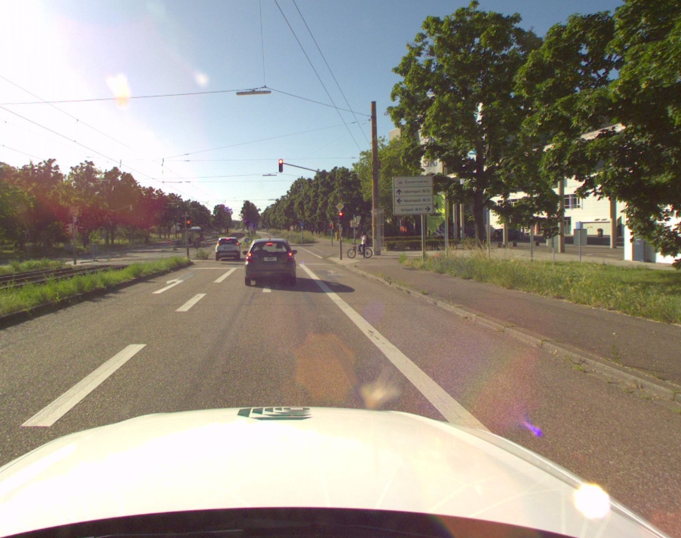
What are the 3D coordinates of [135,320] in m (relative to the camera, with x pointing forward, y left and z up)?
(7.76, 3.82, -0.97)

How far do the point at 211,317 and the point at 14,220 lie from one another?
4933 centimetres

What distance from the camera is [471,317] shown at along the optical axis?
8.91 m

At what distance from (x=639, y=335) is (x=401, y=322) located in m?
3.31

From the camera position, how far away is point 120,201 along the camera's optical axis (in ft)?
237

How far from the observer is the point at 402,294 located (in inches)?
481

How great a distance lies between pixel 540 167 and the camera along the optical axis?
10644 mm

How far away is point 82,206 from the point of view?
53.4 m

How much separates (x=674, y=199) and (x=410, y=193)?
511 inches

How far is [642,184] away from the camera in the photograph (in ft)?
41.9

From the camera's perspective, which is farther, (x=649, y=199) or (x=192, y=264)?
(x=192, y=264)

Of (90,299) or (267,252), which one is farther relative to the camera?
(267,252)

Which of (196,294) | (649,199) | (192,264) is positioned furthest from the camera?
(192,264)

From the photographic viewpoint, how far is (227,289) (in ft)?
42.1

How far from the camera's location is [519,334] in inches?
289

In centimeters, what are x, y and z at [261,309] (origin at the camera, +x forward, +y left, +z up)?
(927, 172, -85)

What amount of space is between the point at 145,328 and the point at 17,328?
7.63 feet

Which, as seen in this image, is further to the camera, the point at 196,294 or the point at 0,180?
the point at 0,180

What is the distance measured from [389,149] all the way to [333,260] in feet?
147

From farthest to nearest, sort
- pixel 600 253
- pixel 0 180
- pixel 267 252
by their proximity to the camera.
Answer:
pixel 0 180 > pixel 600 253 > pixel 267 252

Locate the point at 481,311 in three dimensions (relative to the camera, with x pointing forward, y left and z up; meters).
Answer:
(8.96, -2.55, -0.76)

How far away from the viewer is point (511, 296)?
1118cm

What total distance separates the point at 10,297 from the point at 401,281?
1035cm
